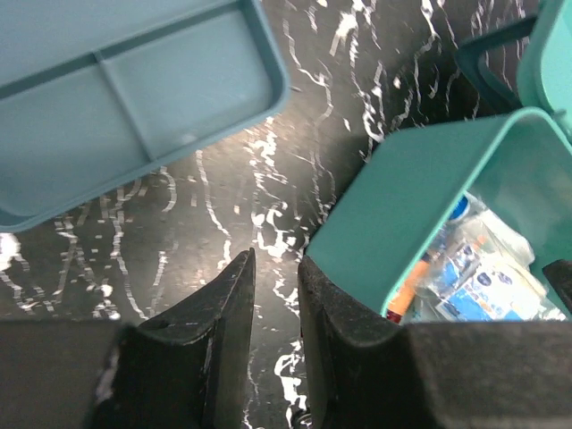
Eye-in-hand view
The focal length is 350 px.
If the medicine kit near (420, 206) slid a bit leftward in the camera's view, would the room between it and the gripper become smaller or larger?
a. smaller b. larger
a. smaller
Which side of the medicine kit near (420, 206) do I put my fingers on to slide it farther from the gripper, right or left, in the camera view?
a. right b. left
b. left
